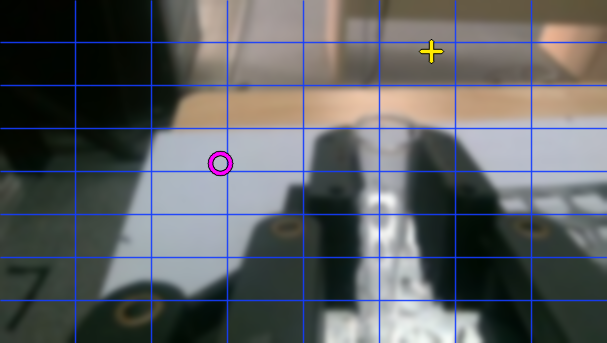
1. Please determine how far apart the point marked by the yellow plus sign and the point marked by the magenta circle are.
186.6 cm
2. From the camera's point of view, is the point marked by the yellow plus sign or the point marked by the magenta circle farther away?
The point marked by the yellow plus sign
